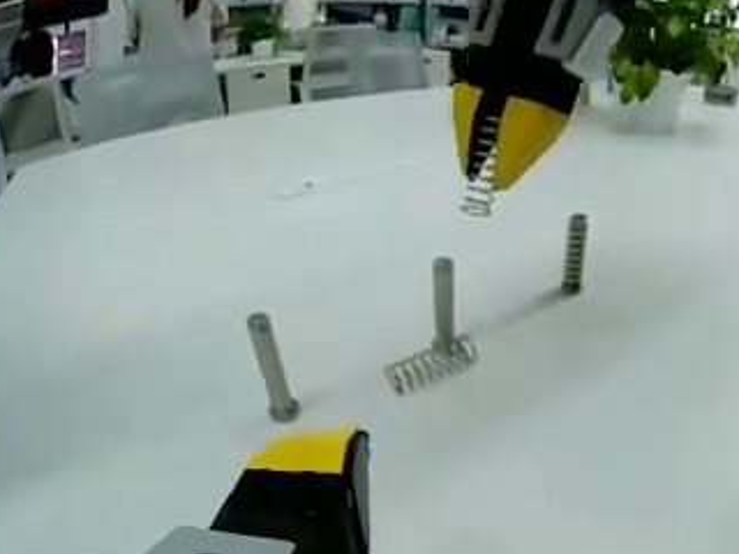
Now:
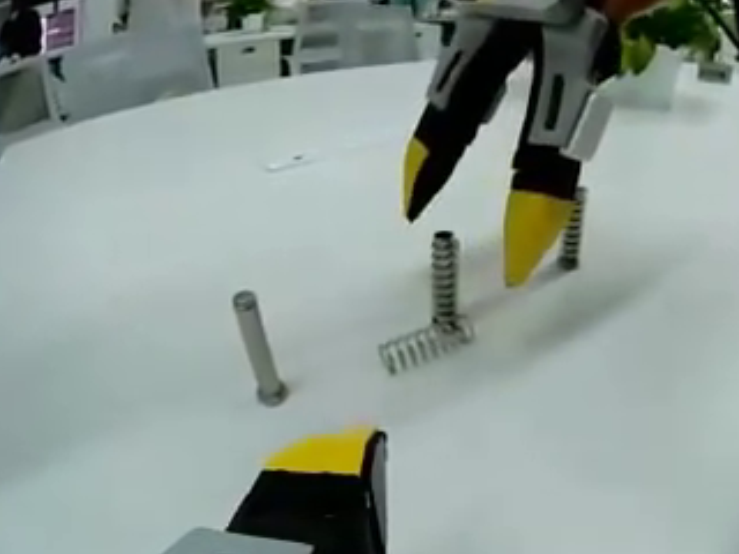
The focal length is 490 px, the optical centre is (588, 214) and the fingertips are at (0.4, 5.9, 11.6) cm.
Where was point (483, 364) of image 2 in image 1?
[489, 385]
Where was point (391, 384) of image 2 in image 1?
[398, 403]
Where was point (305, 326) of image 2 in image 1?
[317, 349]
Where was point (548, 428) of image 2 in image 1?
[549, 445]
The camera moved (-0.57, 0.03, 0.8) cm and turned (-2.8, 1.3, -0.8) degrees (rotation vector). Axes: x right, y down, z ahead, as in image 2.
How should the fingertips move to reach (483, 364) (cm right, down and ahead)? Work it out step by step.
Match in image 1: (489, 385)
Lens distortion: small
With the camera's turn undone = (489, 385) rotated by (2.8, -1.3, 0.8) degrees = (477, 358)
Parallax in x = 477 − 483 = -6 px, too small to triangulate
Depth by eye ≈ 24.5 cm
Right of the camera ≈ -5.5 cm
Down from the camera ≈ 7.9 cm
Offset = (right, down, depth) − fingertips = (-5.5, 7.9, 24.5) − (0.4, 5.9, 11.6) = (-5.9, 2.0, 12.9) cm
If I closed now, would that point be between the fingertips? no
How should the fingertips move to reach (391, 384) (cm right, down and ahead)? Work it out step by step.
Match in image 1: (398, 403)
Lens distortion: too large to triangulate
Depth by eye ≈ 21.9 cm
Right of the camera ≈ -9.8 cm
Down from the camera ≈ 8.5 cm
Offset = (right, down, depth) − fingertips = (-9.8, 8.5, 21.9) − (0.4, 5.9, 11.6) = (-10.2, 2.6, 10.3) cm
If I closed now, would that point be between the fingertips? no
